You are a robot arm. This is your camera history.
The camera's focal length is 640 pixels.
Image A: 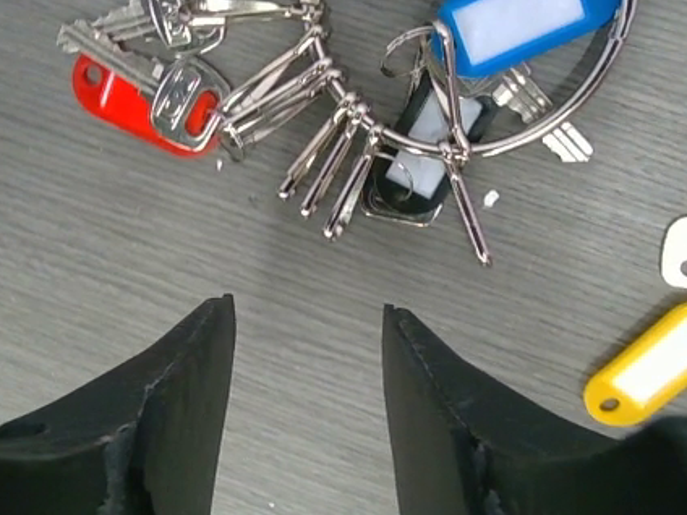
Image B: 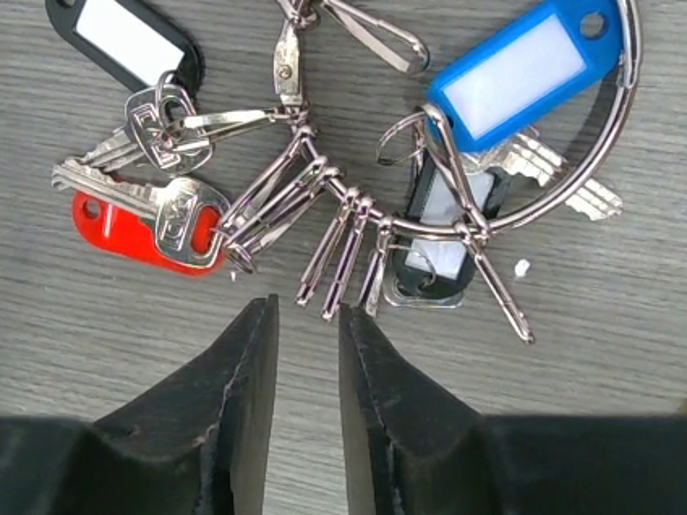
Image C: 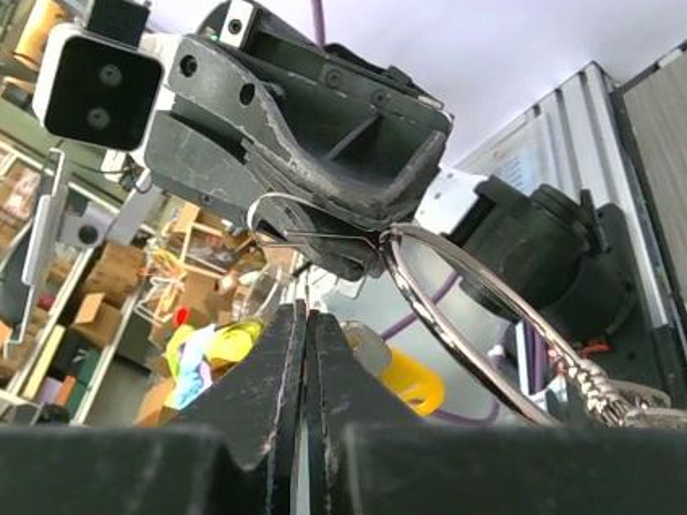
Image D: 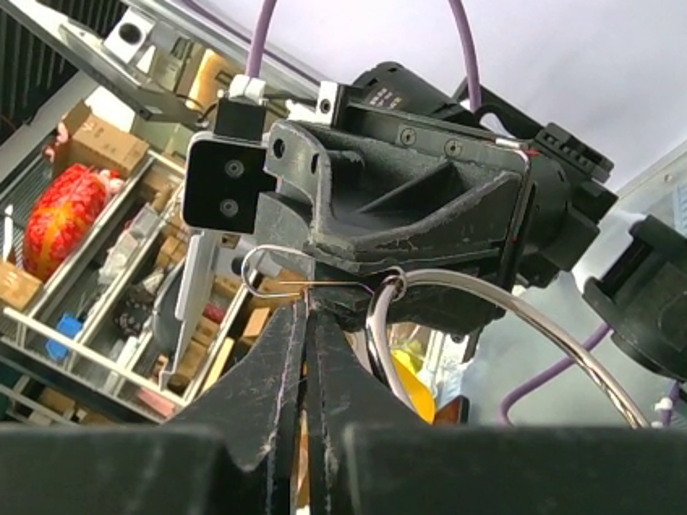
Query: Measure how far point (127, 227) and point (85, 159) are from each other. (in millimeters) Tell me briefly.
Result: Best guess: 535 millimetres.
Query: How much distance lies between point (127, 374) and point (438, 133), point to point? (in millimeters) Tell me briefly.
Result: Best guess: 3497 millimetres.
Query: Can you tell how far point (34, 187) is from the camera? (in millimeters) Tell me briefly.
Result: Approximately 3863 millimetres.
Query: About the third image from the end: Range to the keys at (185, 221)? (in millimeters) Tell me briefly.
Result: Its depth is about 178 millimetres.
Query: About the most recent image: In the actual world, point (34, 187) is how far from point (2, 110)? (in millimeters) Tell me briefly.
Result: My estimate is 489 millimetres.
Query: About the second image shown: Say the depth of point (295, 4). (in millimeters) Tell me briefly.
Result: I'd estimate 151 millimetres.
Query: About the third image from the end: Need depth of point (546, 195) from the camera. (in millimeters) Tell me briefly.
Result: Approximately 154 millimetres.
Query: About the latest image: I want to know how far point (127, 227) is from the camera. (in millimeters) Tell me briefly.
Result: Close to 3829 millimetres.
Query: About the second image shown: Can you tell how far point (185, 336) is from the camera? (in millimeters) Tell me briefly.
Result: Looks like 194 millimetres.
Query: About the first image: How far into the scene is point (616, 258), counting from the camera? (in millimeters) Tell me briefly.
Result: Point (616, 258) sits about 180 millimetres away.
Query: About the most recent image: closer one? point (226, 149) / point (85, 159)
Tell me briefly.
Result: That's point (226, 149).
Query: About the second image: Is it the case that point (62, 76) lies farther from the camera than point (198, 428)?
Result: Yep.
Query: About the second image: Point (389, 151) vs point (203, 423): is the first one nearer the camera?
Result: Nope.
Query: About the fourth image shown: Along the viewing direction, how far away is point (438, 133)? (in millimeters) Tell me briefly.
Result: Maybe 218 millimetres.
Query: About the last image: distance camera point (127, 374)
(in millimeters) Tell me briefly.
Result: Point (127, 374) sits about 3425 millimetres away.
